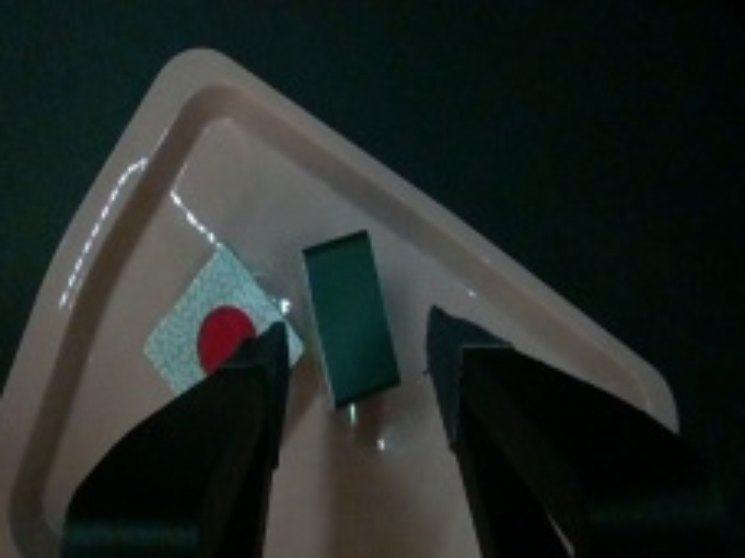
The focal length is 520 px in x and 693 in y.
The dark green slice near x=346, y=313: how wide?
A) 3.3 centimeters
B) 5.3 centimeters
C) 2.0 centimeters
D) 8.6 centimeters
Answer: C)
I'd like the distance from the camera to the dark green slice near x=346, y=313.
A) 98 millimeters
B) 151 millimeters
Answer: B)
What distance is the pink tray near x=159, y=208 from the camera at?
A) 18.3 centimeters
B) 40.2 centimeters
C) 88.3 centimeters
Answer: A)
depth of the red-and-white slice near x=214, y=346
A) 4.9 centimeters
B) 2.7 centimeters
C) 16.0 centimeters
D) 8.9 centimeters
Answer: C)
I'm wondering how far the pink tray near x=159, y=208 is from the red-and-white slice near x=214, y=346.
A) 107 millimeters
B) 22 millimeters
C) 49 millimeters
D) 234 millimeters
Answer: C)
